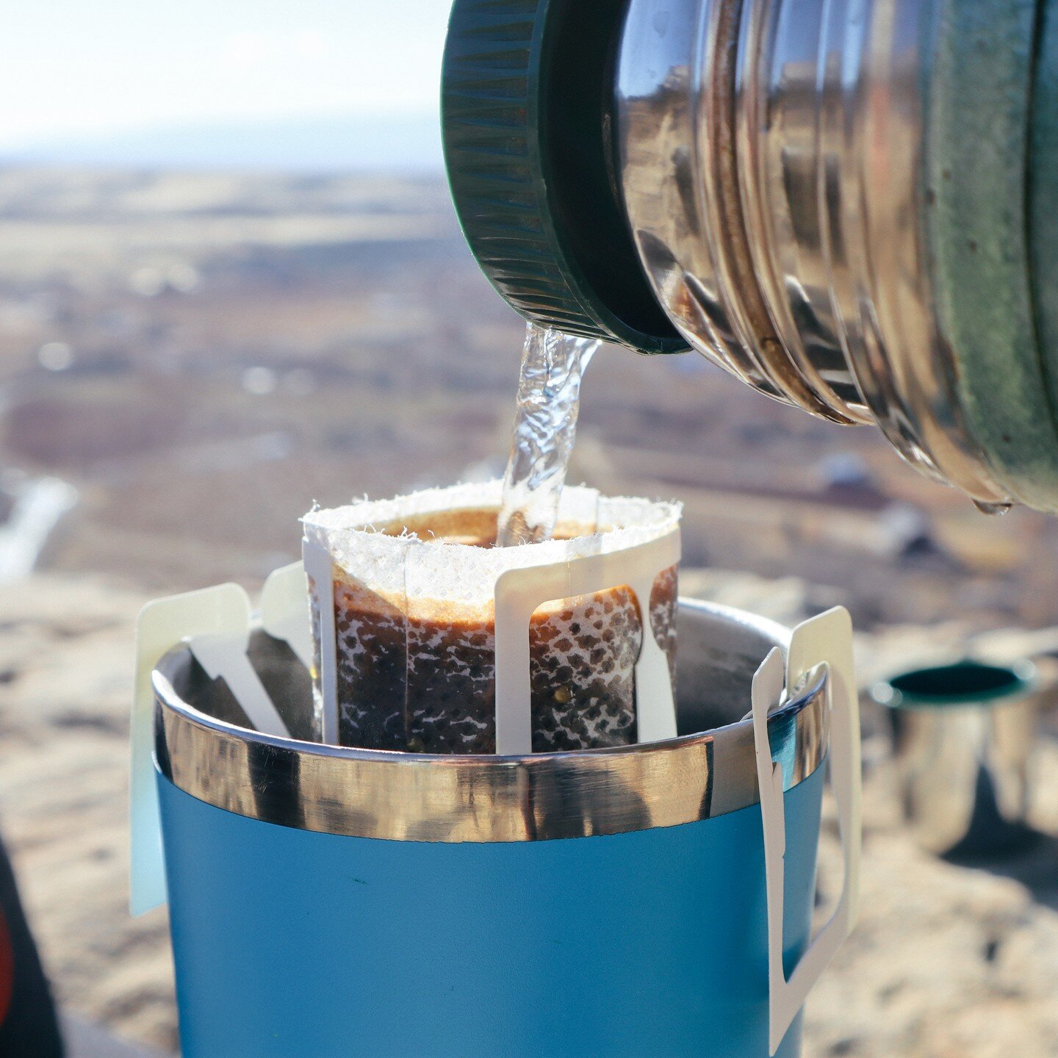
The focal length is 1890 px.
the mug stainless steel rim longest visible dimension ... 8.7 centimeters
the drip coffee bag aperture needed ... 5.2 centimeters
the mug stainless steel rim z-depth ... 24.6 centimeters
